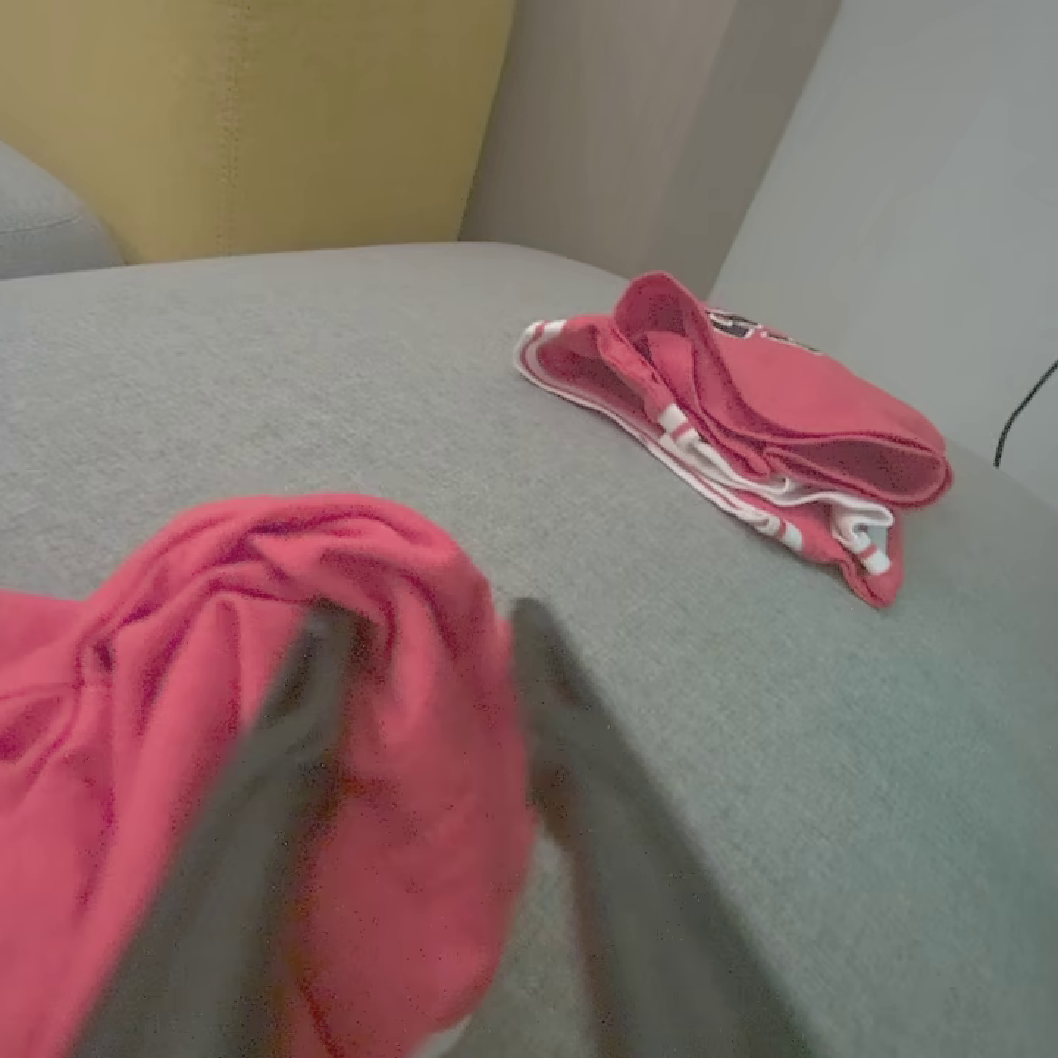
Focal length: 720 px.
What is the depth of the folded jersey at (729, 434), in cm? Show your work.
True size ~ 7.0 cm
Endpoints: (696, 488), (789, 341)
Apparent size = sqrt((789 - 696)**2 + (488 - 341)**2) = 174 px
Depth = focal length * true size / apparent size = 720 * 7.0 / 174 = 29.0 cm
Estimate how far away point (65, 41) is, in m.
0.521
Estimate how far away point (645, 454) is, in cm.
31.3
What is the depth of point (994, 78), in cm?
63.6
